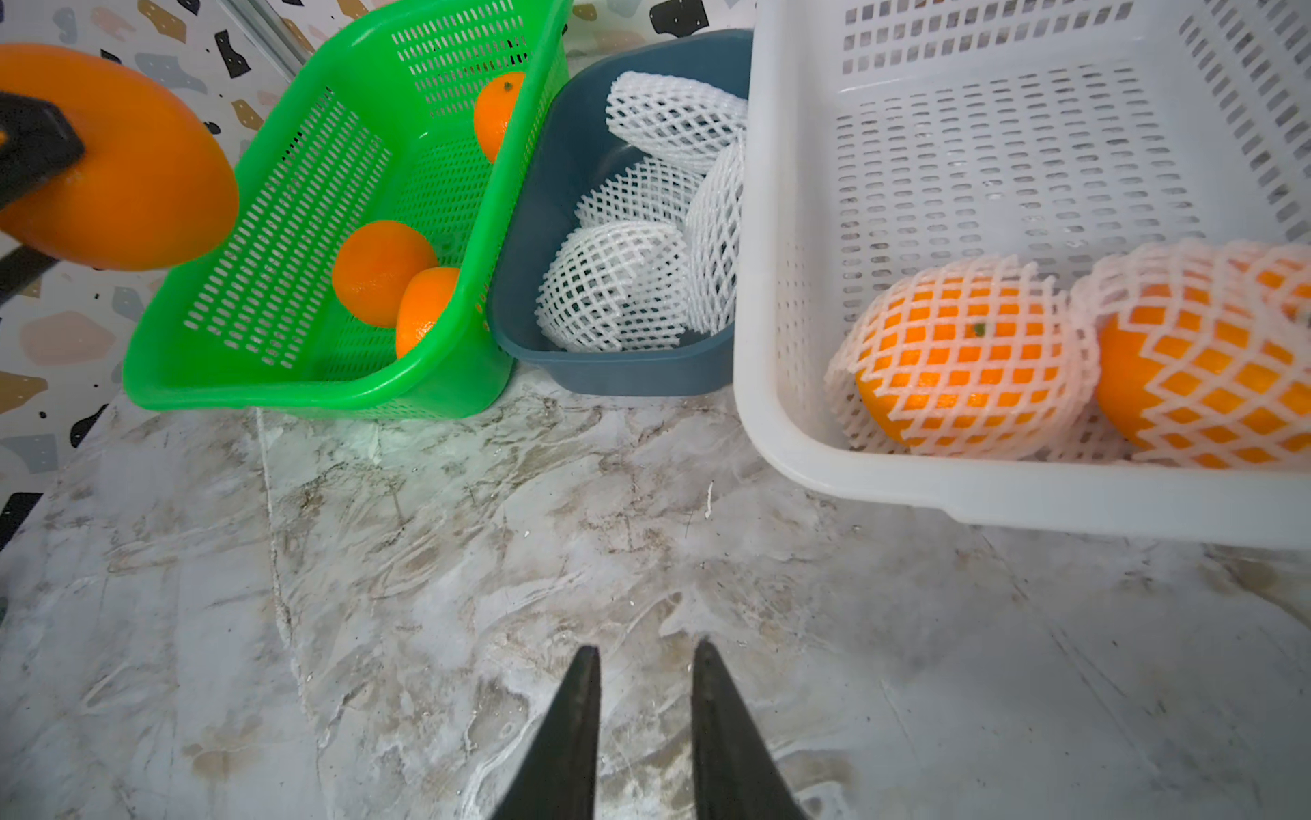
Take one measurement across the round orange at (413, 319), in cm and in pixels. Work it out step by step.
True size ≈ 5.4 cm
Opposite edges: (396, 348), (444, 267)
Apparent size = √((444 − 396)² + (348 − 267)²) = 94 px
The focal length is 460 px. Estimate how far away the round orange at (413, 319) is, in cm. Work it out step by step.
Depth = focal length × true size ÷ apparent size = 460 × 5.4 ÷ 94 = 26.4 cm
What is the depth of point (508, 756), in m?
0.229
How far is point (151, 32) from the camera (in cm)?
50.2
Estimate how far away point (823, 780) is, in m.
0.191
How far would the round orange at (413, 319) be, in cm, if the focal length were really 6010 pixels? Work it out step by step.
Depth = focal length × true size ÷ apparent size = 6010 × 5.4 ÷ 94 = 345.3 cm
